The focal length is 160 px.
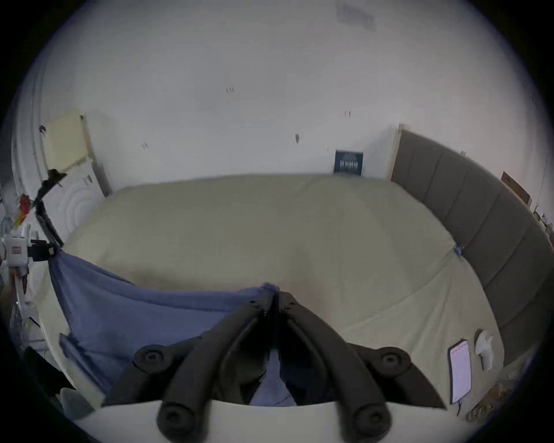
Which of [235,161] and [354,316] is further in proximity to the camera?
[235,161]

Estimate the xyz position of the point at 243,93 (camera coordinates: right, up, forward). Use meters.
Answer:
(-0.170, 0.643, 0.642)

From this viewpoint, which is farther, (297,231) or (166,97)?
(166,97)

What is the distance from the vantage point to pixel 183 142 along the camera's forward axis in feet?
2.57

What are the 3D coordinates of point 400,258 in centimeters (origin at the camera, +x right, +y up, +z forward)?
(33.8, -10.2, 36.2)

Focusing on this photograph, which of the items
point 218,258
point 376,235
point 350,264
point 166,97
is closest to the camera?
point 350,264

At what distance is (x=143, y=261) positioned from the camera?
38.6 centimetres

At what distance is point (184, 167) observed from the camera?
88.2cm

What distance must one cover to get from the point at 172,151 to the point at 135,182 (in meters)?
0.47

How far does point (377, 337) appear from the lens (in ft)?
0.75

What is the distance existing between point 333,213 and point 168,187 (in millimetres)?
889

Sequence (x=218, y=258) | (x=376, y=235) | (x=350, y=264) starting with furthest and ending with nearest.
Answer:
(x=376, y=235), (x=218, y=258), (x=350, y=264)

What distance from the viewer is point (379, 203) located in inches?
22.82

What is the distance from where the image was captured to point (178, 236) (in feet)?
1.55

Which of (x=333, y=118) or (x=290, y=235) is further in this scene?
(x=333, y=118)

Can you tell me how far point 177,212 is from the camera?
1.928 feet

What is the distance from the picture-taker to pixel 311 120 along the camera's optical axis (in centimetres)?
73.1

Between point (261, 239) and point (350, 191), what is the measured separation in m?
0.46

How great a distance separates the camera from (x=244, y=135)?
2.571 ft

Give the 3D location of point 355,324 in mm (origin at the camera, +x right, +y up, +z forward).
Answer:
(156, -203, 261)

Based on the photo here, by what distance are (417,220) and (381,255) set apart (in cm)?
26.9

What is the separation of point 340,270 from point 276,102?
793 mm

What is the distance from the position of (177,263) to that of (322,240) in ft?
1.35
